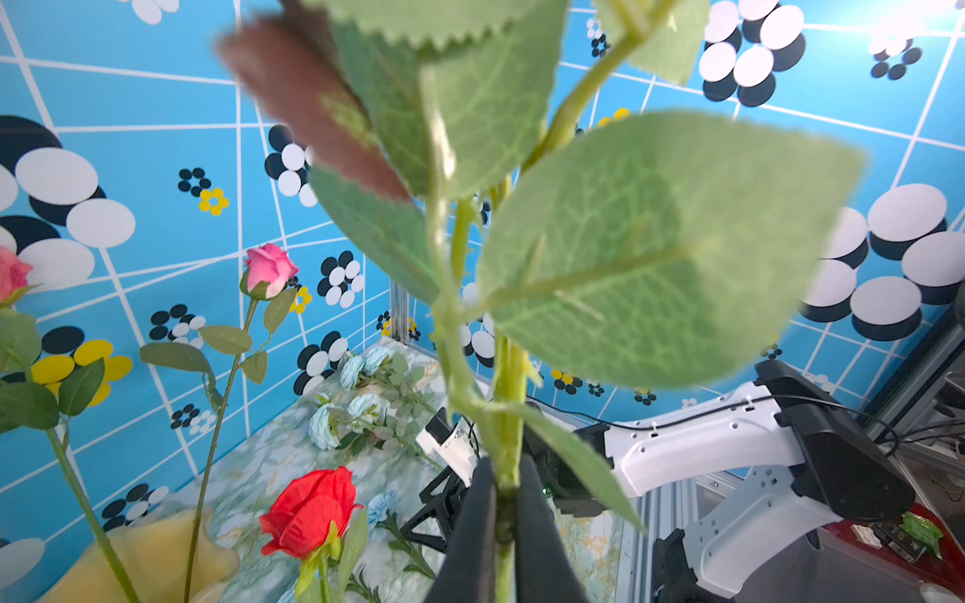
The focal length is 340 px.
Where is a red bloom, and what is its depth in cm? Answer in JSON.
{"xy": [316, 501], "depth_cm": 27.3}
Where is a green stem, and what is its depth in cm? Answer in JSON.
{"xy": [102, 538], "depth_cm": 31.5}
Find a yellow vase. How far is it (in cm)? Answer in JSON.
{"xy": [152, 545], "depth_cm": 33.5}
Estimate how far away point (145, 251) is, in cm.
43.7
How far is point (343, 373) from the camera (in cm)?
78.8
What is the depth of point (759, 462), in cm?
33.4
